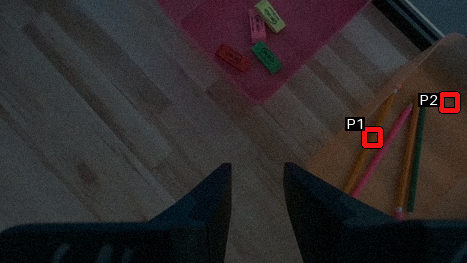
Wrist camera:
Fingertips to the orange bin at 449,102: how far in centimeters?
38.2 centimetres.
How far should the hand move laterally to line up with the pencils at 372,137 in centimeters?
Right 17.9 centimetres.
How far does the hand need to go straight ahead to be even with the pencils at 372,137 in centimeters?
21.3 centimetres.
